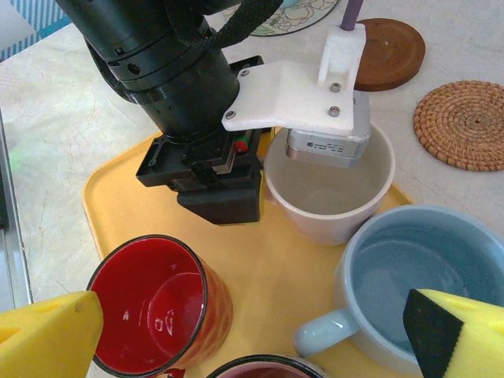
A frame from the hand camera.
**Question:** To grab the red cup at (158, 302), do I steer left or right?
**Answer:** left

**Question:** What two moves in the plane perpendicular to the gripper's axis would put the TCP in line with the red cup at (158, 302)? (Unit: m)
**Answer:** left: 0.08 m / down: 0.14 m

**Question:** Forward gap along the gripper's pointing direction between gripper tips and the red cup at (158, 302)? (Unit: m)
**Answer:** 0.13 m

